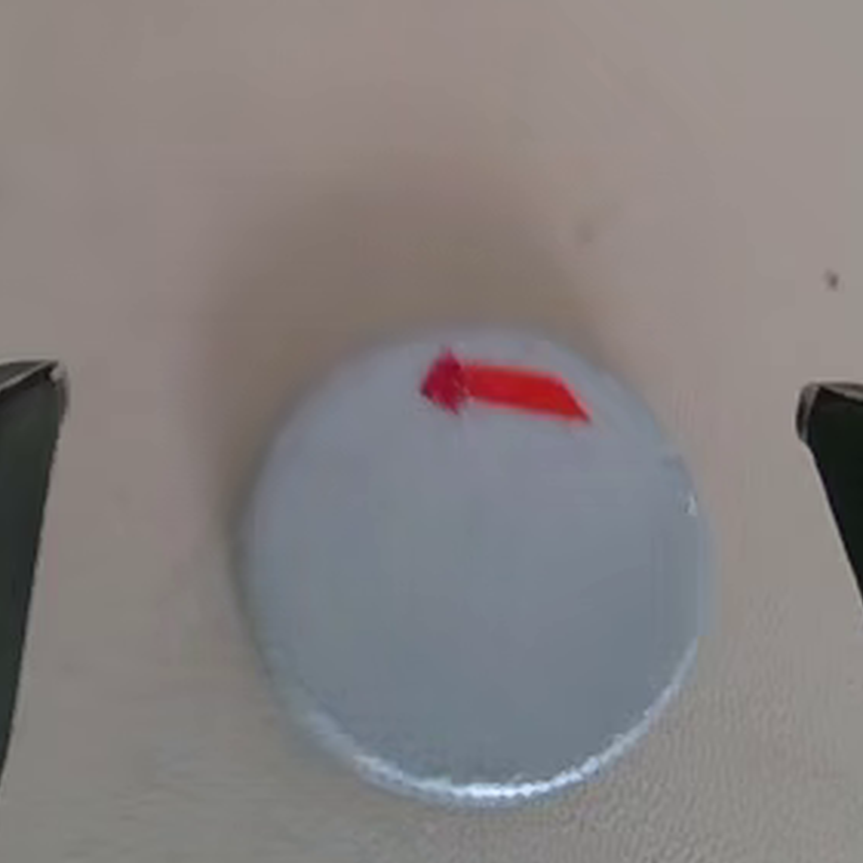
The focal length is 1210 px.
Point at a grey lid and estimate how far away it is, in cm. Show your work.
Position in the image: (471, 566)
Endpoints: (407, 343), (545, 792)
Size in the image = sqrt((545 - 407)**2 + (792 - 343)**2) = 470 px
True size ~ 5.3 cm
Depth = focal length * true size / size in the image = 1210 * 5.3 / 470 = 13.6 cm
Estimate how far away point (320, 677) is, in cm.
13.2
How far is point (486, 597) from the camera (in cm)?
13.6
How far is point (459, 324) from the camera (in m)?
0.163
